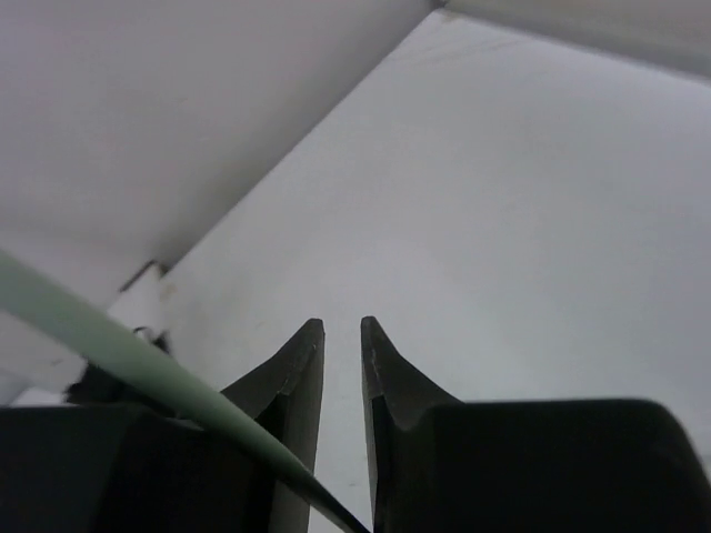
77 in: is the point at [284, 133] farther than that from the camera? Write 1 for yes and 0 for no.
0

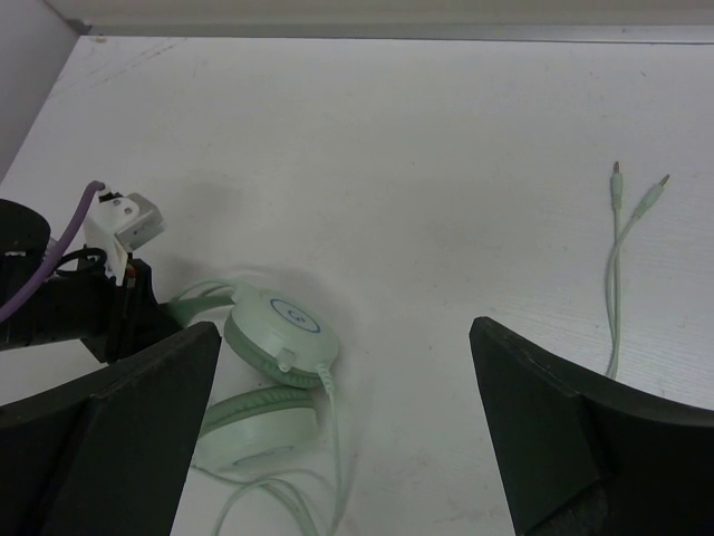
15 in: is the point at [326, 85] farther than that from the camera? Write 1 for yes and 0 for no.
1

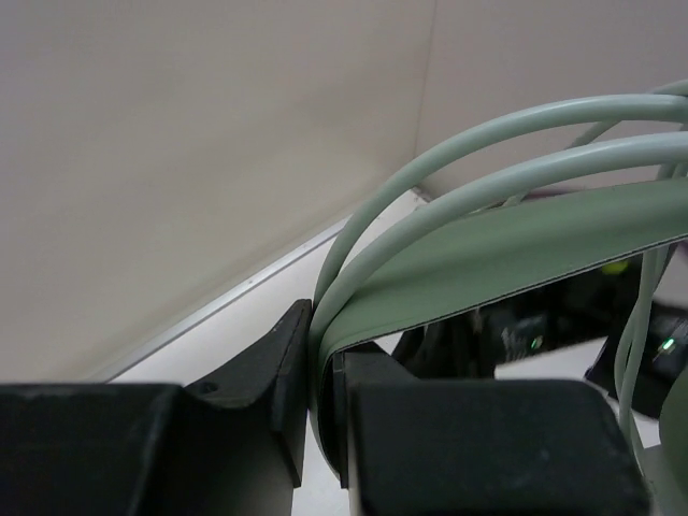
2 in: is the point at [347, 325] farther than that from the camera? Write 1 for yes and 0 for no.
1

